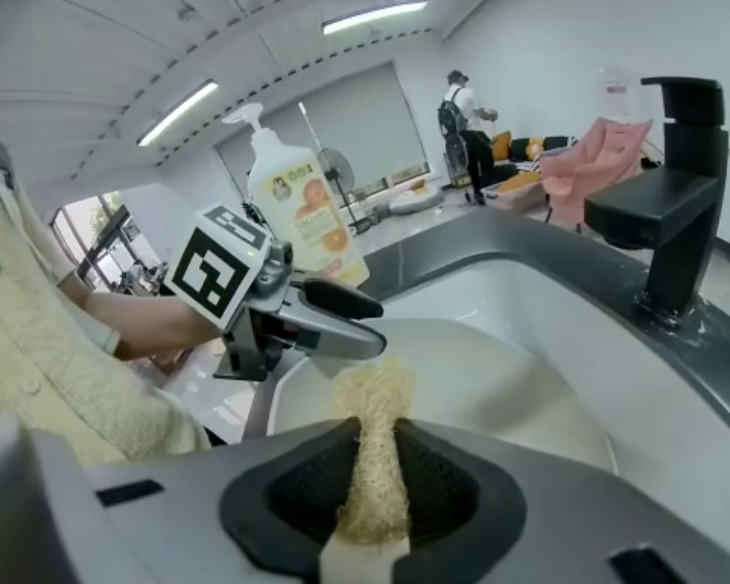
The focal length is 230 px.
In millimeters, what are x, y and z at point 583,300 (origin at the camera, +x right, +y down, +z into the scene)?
(221, 5, 176)

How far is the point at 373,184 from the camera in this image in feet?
13.992

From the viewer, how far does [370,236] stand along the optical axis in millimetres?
3544

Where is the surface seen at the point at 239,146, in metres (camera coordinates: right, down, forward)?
(-2.395, -2.770, 3.740)

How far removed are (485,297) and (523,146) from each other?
3.821m

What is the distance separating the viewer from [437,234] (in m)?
0.432

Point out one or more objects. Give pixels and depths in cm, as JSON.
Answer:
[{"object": "pan", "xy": [504, 384], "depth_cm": 25.2}]

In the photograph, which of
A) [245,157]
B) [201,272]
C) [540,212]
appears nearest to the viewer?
[201,272]

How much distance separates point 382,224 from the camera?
3806mm

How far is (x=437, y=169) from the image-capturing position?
13.406 ft

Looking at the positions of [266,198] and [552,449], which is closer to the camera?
[552,449]

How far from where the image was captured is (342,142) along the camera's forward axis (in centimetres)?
386.8

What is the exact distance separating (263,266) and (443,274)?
0.812 feet

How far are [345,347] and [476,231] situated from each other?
1.083ft

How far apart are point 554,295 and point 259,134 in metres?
0.429

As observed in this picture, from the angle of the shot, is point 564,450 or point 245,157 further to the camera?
point 245,157

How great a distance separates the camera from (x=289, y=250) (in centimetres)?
21.9

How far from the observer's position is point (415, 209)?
3580 mm
